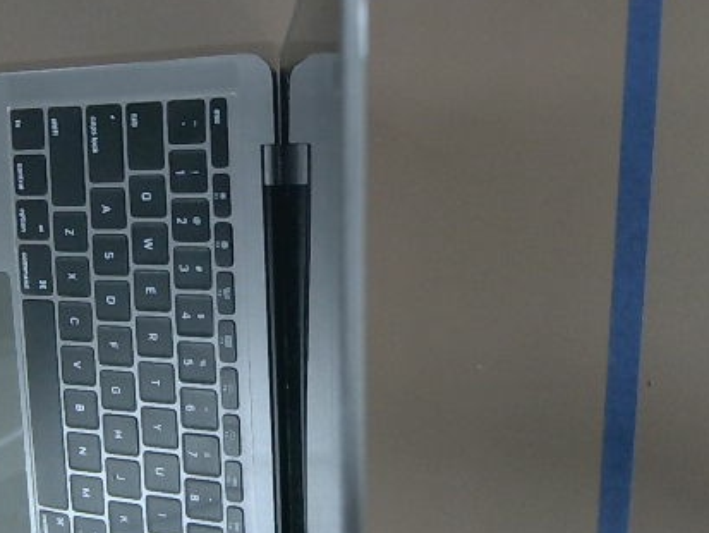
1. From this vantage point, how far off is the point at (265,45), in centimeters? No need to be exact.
30 centimeters
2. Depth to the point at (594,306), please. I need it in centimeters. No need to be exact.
28 centimeters
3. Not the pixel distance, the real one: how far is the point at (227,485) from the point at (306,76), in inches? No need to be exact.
7 inches
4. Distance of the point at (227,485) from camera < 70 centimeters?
yes
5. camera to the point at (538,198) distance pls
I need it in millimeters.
280 millimeters
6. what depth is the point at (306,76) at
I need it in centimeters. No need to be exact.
29 centimeters
